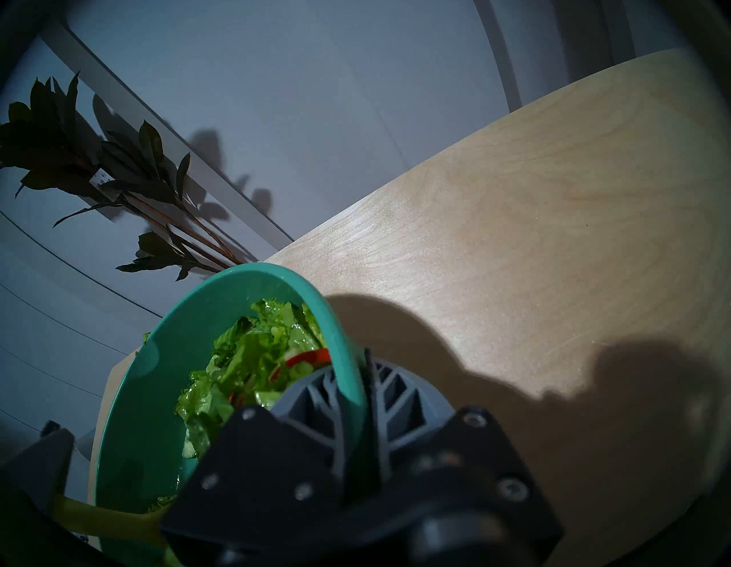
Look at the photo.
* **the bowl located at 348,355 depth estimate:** 94 mm
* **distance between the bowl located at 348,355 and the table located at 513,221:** 144 mm
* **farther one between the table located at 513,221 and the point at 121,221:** The point at 121,221
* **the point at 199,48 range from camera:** 892 mm
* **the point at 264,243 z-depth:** 1435 mm
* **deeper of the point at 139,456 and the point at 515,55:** The point at 515,55
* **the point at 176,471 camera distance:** 183 mm
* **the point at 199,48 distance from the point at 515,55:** 1357 mm
